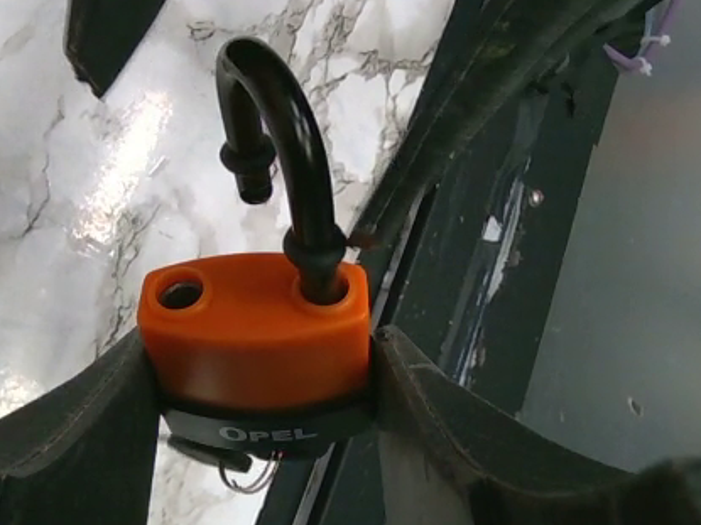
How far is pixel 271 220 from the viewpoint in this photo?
305 mm

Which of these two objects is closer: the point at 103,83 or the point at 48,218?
the point at 103,83

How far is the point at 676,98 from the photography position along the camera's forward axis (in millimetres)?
558

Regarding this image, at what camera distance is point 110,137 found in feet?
0.839

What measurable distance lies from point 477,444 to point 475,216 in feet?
1.062

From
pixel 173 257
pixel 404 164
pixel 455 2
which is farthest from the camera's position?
pixel 455 2

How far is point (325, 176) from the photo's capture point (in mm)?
98

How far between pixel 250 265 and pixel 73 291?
15.2 cm

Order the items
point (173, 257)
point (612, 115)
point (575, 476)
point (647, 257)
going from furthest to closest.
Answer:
point (647, 257) → point (612, 115) → point (173, 257) → point (575, 476)

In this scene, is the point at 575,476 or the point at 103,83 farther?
the point at 103,83

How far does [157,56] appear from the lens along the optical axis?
26.9cm

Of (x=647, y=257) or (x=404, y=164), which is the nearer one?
(x=404, y=164)

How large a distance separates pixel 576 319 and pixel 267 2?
295 mm

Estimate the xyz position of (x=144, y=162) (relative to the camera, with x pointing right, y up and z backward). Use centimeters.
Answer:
(-8.4, 4.1, -26.5)

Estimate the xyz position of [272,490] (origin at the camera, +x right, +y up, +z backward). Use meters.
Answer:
(-0.036, -0.106, -0.305)

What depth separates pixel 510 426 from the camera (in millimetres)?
91

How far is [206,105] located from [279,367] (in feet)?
0.636

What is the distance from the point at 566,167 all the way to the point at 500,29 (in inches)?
15.50

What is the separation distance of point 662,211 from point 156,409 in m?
0.509

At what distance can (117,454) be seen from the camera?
3.86 inches

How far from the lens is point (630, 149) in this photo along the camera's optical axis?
0.511 meters

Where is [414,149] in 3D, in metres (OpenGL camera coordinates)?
(0.009, 0.016, -0.093)

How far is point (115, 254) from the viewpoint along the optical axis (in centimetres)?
25.7
